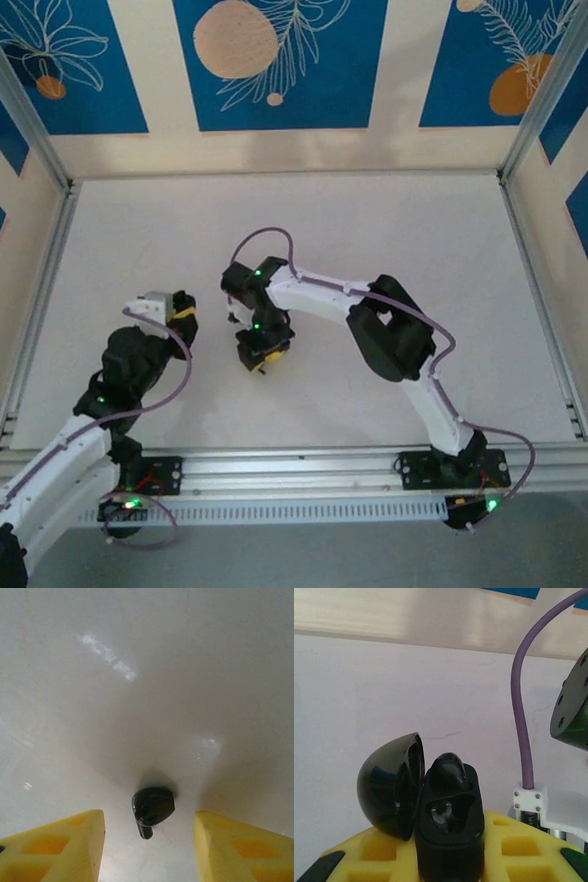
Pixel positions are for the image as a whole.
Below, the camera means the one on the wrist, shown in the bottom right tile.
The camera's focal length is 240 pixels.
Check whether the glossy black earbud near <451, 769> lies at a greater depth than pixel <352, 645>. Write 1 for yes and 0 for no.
0
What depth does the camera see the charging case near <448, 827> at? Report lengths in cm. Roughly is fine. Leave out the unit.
7
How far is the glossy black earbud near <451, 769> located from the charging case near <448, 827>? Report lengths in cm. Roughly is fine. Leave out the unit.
2
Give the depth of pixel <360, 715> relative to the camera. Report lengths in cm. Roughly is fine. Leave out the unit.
34
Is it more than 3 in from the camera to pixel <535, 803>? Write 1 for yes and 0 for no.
1
